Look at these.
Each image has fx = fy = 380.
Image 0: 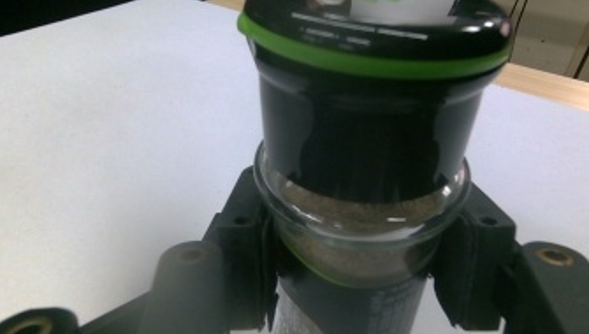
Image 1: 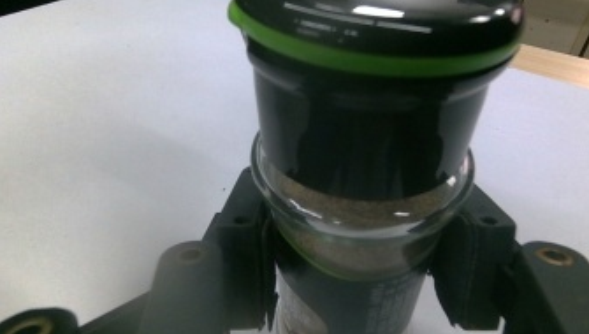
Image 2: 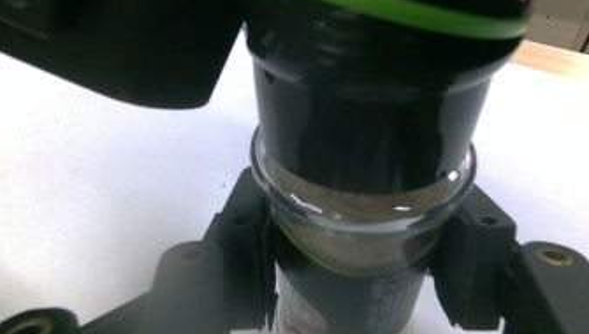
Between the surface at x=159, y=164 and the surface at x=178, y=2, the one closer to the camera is the surface at x=178, y=2.
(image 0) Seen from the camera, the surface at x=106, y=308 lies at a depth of 5.6 inches.
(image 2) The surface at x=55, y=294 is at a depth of 5.4 inches.
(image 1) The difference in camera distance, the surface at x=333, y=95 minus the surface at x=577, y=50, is -41.8 inches.
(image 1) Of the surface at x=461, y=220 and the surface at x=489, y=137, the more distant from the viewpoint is the surface at x=489, y=137.
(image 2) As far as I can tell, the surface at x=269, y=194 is 2.5 inches from the camera.
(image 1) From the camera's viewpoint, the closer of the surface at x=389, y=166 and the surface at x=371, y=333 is the surface at x=389, y=166.
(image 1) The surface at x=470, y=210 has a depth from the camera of 2.8 inches.
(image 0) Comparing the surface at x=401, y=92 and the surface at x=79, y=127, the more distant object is the surface at x=79, y=127.
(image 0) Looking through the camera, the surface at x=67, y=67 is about 12.0 inches away.
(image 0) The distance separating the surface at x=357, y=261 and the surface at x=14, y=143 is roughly 9.4 inches.
